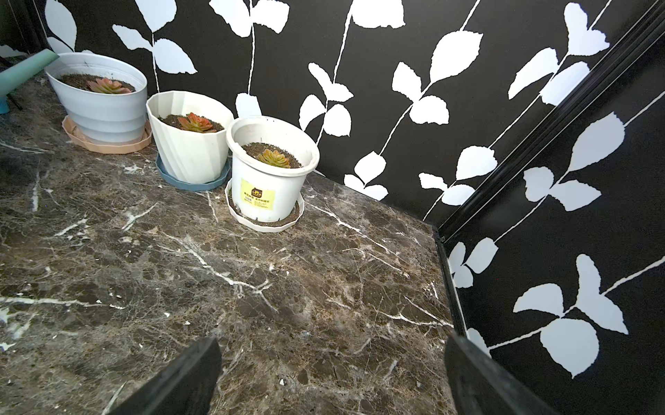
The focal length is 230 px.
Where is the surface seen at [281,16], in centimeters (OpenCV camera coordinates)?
(-10.3, -39.0, 49.4)

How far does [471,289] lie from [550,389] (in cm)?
23.2

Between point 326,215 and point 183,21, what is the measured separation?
0.526 m

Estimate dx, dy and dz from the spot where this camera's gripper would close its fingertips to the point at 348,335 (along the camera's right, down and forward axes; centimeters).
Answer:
(3.2, 14.0, 29.4)

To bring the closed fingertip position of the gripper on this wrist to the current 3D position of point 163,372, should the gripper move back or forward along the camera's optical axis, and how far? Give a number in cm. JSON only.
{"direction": "back", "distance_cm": 2.4}

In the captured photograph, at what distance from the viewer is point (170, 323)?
1.015ft

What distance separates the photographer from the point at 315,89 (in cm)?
57.0

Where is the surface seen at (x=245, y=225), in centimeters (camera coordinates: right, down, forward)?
(-16.4, 2.2, 45.7)

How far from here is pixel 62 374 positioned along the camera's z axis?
0.808ft

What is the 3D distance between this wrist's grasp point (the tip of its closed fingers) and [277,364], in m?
0.280

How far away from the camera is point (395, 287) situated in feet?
1.627

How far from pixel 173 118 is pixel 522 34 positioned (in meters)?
0.692

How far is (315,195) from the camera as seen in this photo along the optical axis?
1.961ft

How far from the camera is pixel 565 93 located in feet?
1.613

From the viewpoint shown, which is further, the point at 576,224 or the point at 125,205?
the point at 576,224

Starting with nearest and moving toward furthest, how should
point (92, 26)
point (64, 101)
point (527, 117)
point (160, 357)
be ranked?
point (160, 357) < point (64, 101) < point (527, 117) < point (92, 26)

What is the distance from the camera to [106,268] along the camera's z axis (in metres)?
0.324

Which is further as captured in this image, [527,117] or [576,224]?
[527,117]

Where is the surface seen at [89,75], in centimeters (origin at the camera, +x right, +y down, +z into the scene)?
(-45.4, -24.4, 44.1)

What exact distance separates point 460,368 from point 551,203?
57.3 cm

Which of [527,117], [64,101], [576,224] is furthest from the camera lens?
[527,117]

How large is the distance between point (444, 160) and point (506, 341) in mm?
405

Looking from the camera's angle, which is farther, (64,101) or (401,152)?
(401,152)

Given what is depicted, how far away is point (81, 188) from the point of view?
387mm

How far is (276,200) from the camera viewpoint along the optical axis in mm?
434

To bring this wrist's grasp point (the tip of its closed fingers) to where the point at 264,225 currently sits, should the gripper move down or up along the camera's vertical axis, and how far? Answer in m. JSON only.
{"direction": "up", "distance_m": 0.028}

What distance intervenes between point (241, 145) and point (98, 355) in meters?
0.351
